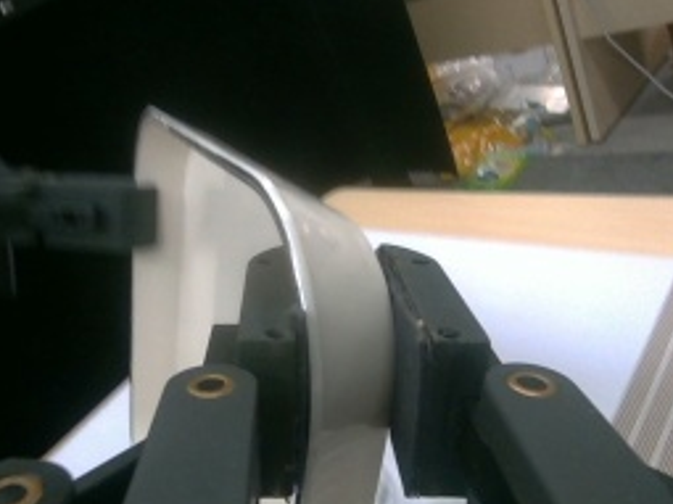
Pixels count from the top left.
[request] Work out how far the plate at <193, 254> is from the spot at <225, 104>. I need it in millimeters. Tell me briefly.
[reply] Roughly 1243 mm in a straight line.
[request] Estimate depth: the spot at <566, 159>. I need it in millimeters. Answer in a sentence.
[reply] I'd estimate 1744 mm.
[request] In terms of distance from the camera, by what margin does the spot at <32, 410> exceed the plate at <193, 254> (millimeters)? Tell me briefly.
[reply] 924 mm more distance.
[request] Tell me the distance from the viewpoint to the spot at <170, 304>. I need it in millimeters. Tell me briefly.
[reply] Approximately 194 mm.
